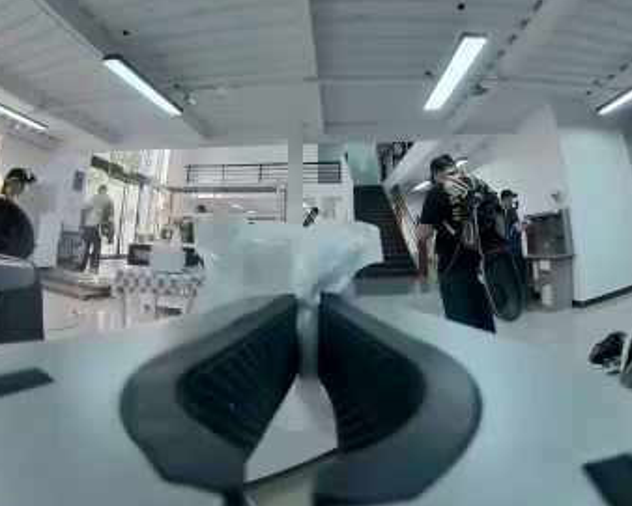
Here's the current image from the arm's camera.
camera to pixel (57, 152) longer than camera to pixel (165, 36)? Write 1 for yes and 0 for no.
1
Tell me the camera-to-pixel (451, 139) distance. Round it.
3.7m
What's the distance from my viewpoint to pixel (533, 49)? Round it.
1.7m
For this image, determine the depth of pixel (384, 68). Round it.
2.4m
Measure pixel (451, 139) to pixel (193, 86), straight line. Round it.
3.7m
